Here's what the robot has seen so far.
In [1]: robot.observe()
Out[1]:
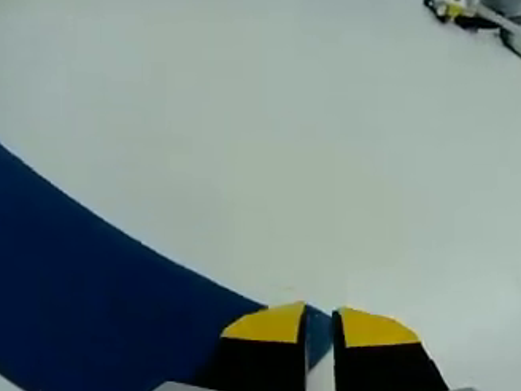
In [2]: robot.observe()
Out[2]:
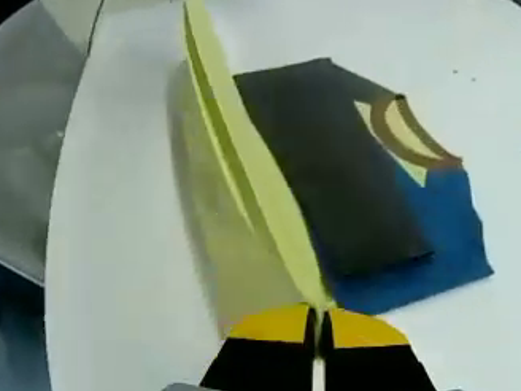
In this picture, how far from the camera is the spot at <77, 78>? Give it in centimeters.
approx. 49.7 cm

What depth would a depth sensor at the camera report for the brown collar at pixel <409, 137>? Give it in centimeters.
approx. 35.6 cm

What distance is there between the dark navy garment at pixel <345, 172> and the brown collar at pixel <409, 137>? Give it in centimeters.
approx. 9.8 cm

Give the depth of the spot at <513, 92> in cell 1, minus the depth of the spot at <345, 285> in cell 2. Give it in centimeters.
18.6 cm

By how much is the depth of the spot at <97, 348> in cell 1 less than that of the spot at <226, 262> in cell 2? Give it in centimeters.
13.2 cm

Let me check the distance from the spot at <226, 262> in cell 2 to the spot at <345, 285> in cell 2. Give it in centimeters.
approx. 9.8 cm

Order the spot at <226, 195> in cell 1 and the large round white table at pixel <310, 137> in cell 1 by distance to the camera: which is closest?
the spot at <226, 195> in cell 1

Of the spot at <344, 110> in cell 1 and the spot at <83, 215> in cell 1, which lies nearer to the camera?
the spot at <83, 215> in cell 1

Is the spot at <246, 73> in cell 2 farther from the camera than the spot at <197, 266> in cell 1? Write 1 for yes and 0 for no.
1

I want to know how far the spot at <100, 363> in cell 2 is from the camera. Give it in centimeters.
approx. 23.1 cm

